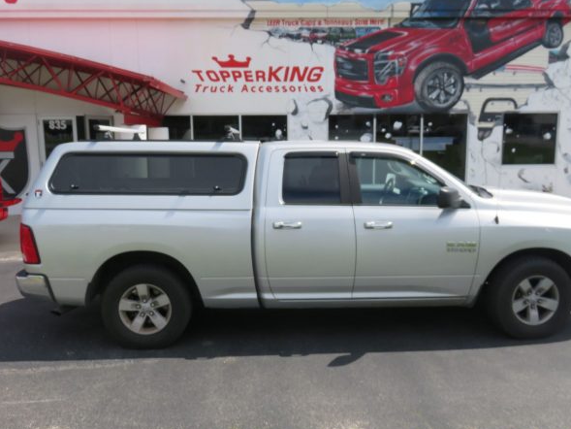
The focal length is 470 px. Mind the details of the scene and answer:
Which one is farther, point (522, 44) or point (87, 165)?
point (522, 44)

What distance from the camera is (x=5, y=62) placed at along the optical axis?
405 inches

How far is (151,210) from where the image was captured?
409 centimetres

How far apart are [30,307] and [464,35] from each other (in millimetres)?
11616

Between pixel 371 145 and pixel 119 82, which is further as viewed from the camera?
pixel 119 82

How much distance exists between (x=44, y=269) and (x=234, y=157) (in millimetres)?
1922

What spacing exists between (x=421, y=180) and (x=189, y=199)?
212 centimetres

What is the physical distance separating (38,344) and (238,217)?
2.29 meters

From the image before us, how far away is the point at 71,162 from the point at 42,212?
509 mm

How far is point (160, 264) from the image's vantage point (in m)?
4.25

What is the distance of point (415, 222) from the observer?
4.13 metres

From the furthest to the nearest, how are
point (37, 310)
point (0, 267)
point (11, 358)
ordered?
point (0, 267) → point (37, 310) → point (11, 358)

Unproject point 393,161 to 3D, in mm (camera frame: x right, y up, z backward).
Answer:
(1010, 496, -4370)

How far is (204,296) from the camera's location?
4221mm

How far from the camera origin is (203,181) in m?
4.23

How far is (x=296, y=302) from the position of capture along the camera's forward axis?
168 inches

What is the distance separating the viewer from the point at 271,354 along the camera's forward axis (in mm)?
4134

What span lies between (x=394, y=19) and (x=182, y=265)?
33.2 feet

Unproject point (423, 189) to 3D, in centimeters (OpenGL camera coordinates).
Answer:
(127, 23, -430)

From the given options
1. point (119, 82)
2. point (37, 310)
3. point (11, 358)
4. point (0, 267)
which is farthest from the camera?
point (119, 82)

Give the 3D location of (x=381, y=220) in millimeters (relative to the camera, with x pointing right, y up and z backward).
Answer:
(849, -56, -4122)

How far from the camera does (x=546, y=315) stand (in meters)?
4.28

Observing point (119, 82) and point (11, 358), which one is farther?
point (119, 82)
